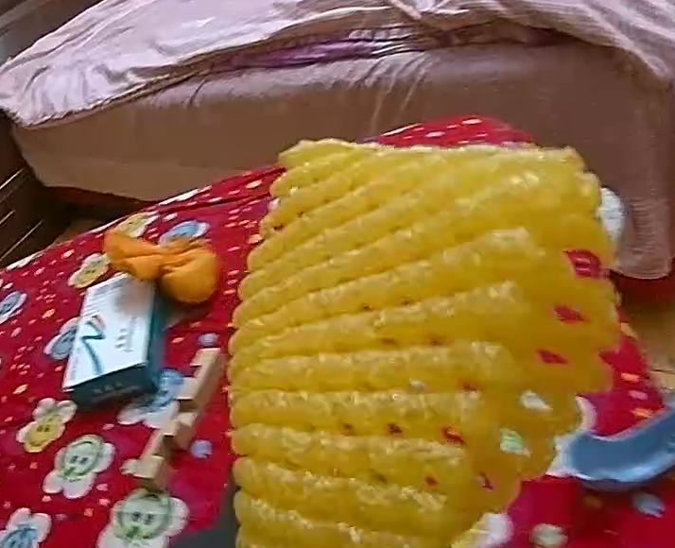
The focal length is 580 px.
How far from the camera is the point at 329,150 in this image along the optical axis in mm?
104

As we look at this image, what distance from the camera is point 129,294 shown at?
31.9cm

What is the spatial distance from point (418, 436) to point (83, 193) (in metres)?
1.84

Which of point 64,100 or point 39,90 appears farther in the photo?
point 39,90

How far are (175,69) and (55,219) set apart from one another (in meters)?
0.96

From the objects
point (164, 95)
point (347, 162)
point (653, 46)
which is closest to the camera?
point (347, 162)

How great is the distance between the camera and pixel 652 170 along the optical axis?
72.9 cm

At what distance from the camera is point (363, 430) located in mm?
72

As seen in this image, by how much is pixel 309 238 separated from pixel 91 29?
2183 millimetres

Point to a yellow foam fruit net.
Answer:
[399, 383]

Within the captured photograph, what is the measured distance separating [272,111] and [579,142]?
558mm

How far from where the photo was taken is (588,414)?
0.628 feet

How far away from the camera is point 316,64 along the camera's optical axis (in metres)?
0.99

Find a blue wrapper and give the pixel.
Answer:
(654, 439)

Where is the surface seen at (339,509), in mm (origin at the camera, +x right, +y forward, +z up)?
(1, 69, -30)

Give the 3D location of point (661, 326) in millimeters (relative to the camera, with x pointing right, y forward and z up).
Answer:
(543, 862, -74)

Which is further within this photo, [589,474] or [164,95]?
[164,95]

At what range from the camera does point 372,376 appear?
7.4cm

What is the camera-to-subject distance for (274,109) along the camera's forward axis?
1.05 m
